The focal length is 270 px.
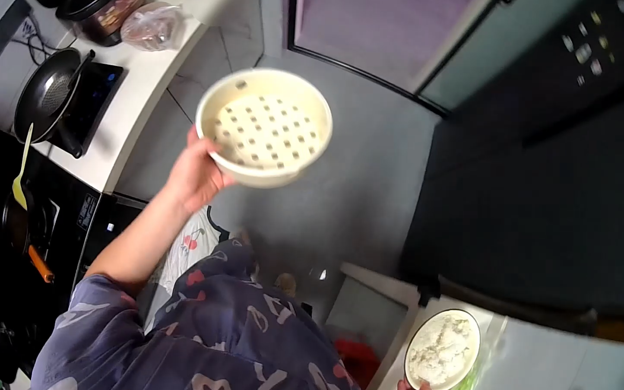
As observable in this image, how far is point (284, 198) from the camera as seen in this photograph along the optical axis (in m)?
1.414

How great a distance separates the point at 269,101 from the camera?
1.557 feet

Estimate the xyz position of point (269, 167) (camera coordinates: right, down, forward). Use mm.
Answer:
(-67, -44, 419)

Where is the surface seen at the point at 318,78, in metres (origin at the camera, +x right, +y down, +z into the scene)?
(0.052, -0.687, 1.468)

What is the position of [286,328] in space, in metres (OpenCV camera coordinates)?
(-0.032, 0.190, 0.345)

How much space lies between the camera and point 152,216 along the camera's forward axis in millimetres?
306

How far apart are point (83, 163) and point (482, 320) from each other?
114.9 centimetres

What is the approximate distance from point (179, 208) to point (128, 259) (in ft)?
0.334

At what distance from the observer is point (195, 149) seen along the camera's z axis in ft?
1.041

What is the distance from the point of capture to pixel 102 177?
53.7 cm

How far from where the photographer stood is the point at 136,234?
11.47 inches

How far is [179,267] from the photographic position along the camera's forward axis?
1256mm

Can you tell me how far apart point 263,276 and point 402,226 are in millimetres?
838

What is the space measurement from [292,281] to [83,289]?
1163mm

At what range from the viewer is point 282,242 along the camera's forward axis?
1.417m

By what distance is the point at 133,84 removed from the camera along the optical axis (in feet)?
1.932

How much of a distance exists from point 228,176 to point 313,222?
1.040 meters
